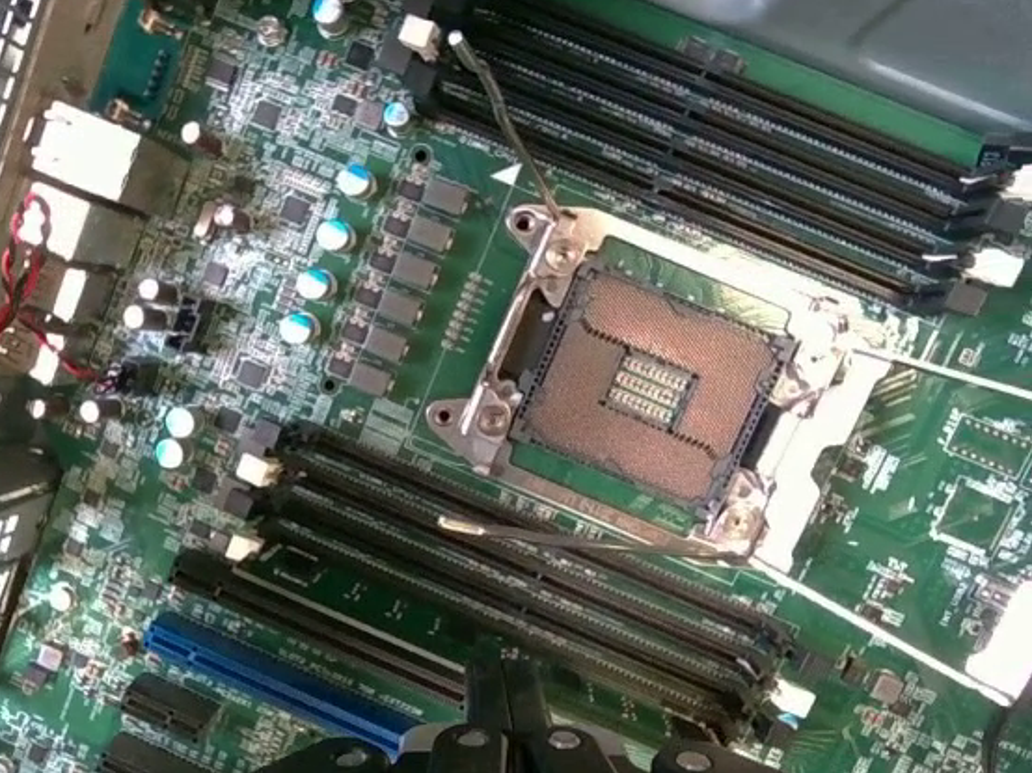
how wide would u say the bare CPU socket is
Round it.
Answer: Roughly 6 cm
